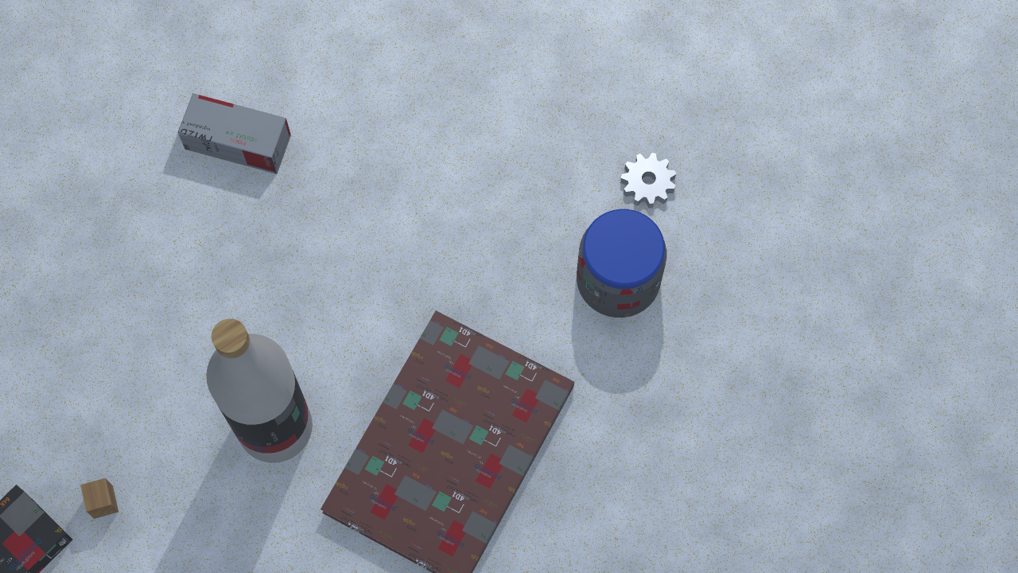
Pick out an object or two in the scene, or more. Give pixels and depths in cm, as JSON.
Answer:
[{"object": "bottle", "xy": [258, 393], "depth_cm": 156.1}, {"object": "gear", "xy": [646, 189], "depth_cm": 183.5}]

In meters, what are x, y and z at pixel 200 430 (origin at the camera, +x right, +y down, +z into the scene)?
(-0.309, 0.145, 1.765)

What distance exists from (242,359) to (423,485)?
0.973ft

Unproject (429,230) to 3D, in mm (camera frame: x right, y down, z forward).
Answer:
(-83, -58, 1835)

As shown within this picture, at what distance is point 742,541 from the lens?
68.01 inches

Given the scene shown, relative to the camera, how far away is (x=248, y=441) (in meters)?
1.681

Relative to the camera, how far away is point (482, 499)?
172.2 cm

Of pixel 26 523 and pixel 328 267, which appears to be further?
pixel 328 267

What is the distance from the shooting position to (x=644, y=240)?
1726mm

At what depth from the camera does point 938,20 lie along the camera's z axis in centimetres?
191.4

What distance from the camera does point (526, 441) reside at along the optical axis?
1.741 meters

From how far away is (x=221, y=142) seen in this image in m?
1.819

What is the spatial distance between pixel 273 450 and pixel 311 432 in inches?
2.61

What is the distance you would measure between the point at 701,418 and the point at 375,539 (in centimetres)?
34.7

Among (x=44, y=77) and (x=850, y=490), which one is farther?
(x=44, y=77)

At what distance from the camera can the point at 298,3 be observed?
192.2 centimetres

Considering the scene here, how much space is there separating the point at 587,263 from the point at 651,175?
0.176 metres
